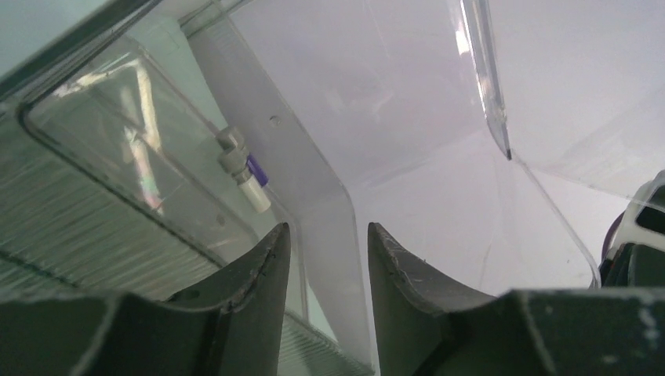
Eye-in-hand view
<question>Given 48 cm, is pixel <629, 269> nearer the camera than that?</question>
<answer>Yes.</answer>
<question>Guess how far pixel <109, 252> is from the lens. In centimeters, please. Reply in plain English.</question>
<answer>Relative to the camera, pixel <109, 252> sits at a depth of 11.0 cm.</answer>
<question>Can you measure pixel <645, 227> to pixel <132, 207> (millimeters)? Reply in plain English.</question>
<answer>The 3D distance between pixel <645, 227> and pixel <132, 207> comes to 307 mm.</answer>
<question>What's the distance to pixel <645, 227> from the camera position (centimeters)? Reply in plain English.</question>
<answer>The z-distance from the camera to pixel <645, 227> is 23.2 cm.</answer>
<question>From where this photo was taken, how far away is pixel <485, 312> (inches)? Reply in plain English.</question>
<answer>The distance between the lens and pixel <485, 312> is 1.6 in.</answer>
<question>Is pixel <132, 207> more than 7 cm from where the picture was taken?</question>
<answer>Yes.</answer>
